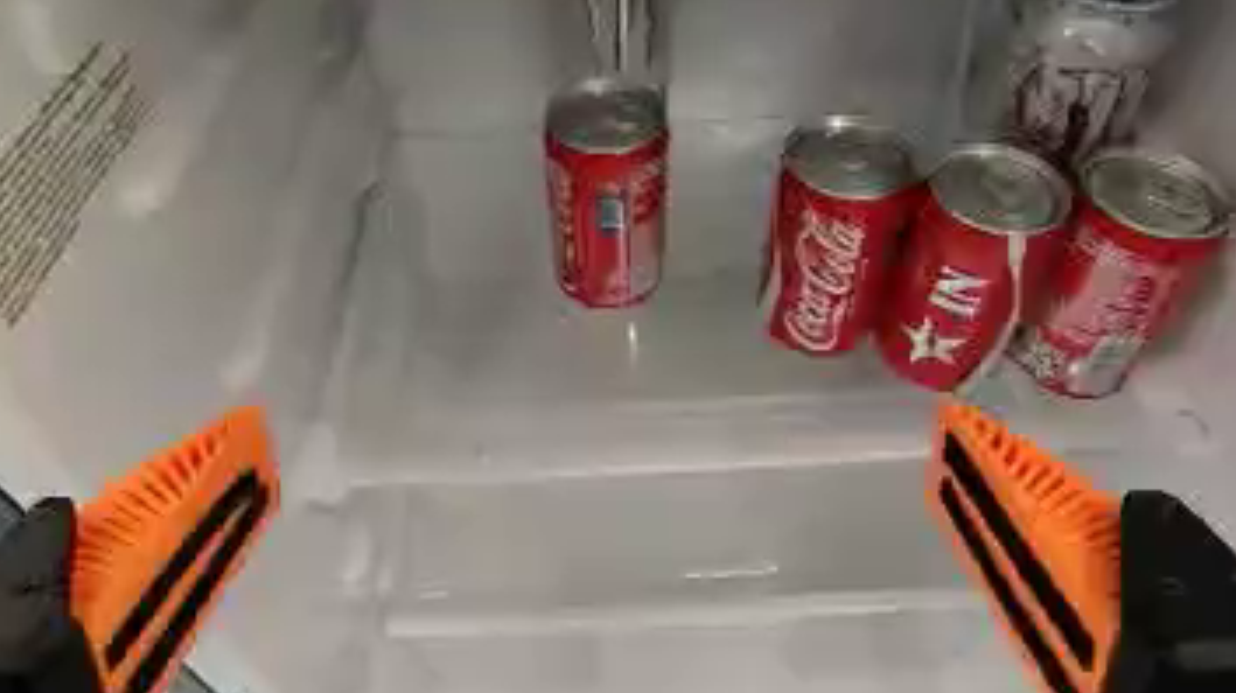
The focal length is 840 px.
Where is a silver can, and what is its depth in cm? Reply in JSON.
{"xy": [1076, 54], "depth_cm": 33.7}
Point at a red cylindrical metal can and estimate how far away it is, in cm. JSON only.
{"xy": [992, 218], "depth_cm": 31.9}
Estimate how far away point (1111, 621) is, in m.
0.117
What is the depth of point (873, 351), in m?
0.393
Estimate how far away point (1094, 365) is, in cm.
35.7
